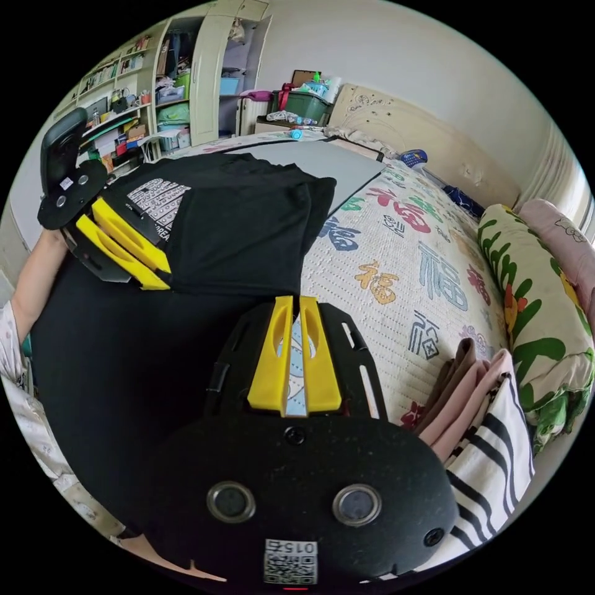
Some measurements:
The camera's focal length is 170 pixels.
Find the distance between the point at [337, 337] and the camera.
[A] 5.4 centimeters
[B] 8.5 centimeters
B
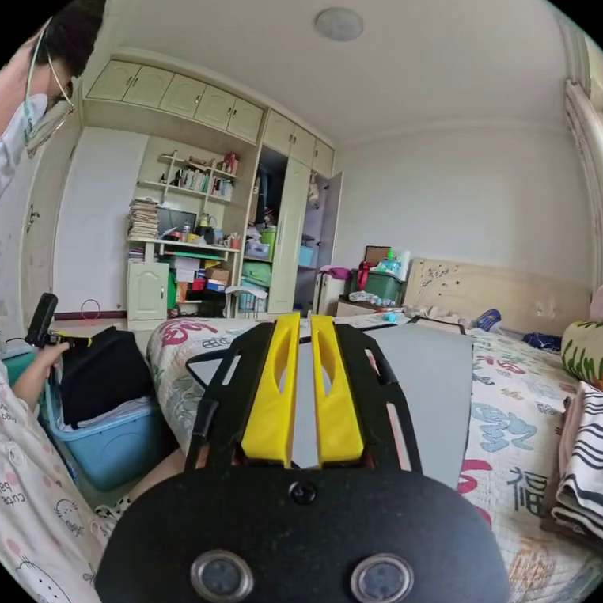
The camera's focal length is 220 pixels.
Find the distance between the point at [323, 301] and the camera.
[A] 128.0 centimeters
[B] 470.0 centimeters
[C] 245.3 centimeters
C
